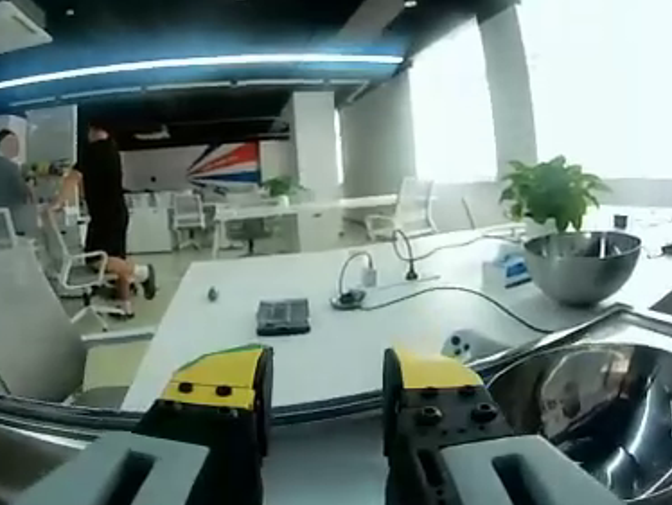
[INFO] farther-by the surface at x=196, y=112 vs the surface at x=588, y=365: 5.00 m
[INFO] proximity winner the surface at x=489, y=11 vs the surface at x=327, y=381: the surface at x=327, y=381
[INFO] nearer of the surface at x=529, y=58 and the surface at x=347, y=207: the surface at x=529, y=58
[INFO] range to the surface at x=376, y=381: 0.54 m
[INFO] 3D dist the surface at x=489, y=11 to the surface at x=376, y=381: 4.17 m
